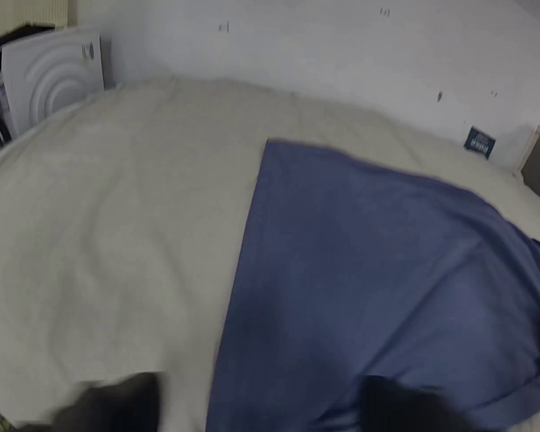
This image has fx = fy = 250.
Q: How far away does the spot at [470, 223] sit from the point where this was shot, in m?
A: 0.366
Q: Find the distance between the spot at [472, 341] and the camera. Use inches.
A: 7.6
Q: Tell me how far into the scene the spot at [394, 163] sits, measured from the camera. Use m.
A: 0.490
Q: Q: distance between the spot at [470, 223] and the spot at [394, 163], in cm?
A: 19.7
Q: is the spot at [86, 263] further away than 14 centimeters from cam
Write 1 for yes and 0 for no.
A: 1
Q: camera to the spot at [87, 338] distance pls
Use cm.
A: 14.8
